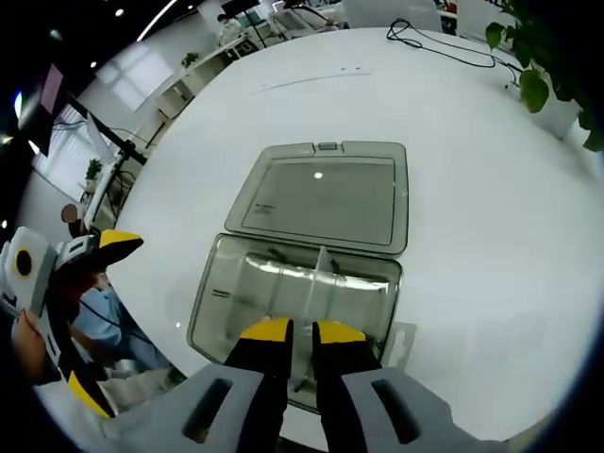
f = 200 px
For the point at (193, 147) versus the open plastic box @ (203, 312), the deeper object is the point at (193, 147).
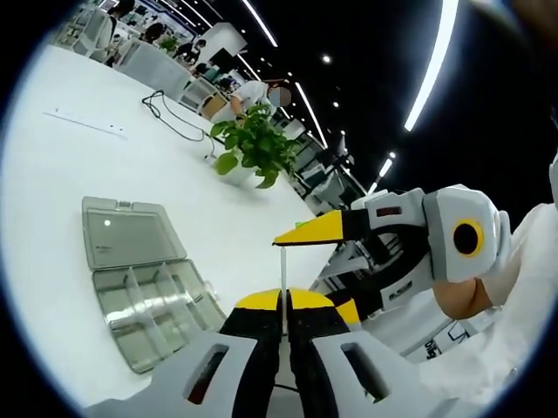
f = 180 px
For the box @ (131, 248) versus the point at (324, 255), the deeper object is the point at (324, 255).
